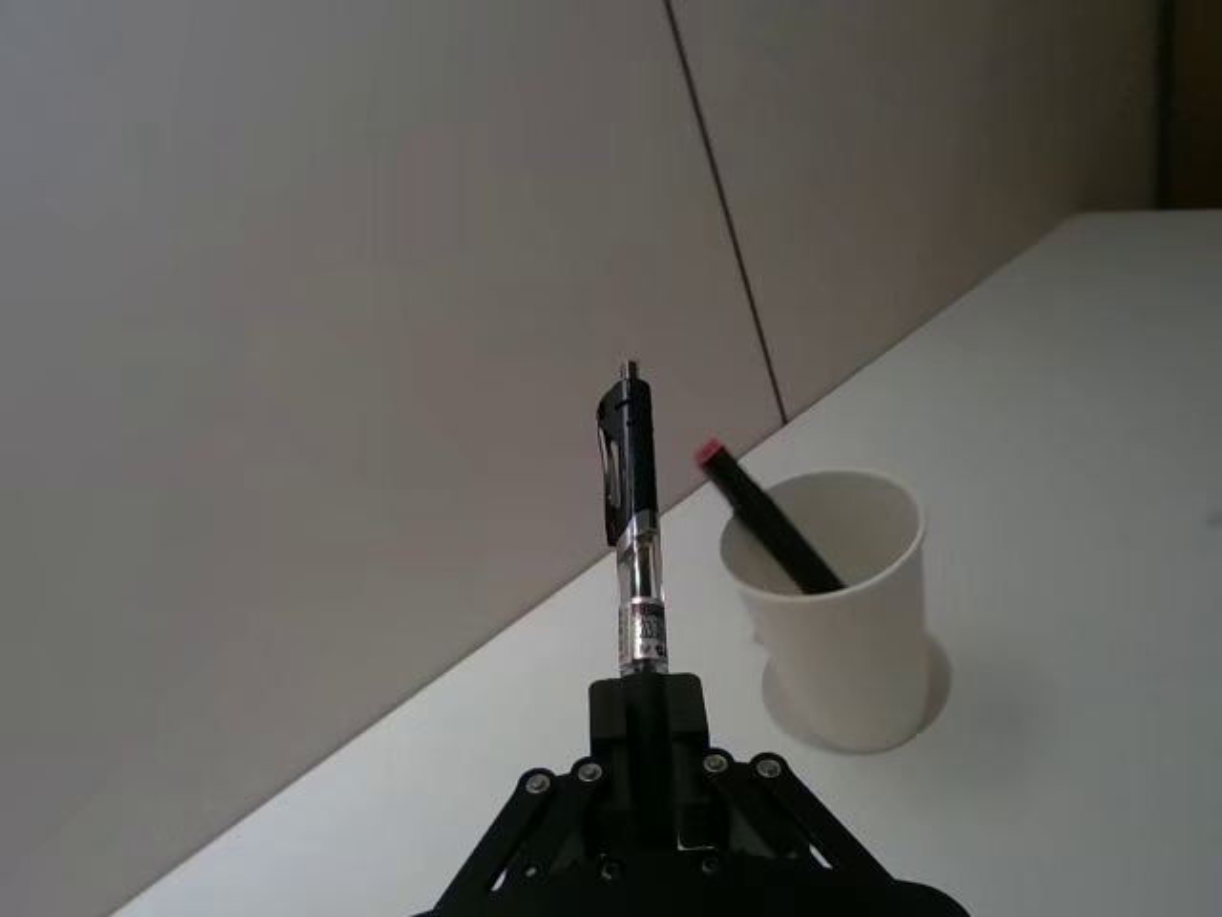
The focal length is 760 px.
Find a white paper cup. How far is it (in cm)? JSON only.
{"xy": [846, 648], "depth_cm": 30.4}
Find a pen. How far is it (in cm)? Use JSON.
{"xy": [625, 409], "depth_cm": 21.0}
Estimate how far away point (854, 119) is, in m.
0.582
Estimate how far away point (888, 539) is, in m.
0.341
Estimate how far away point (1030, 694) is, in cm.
35.2
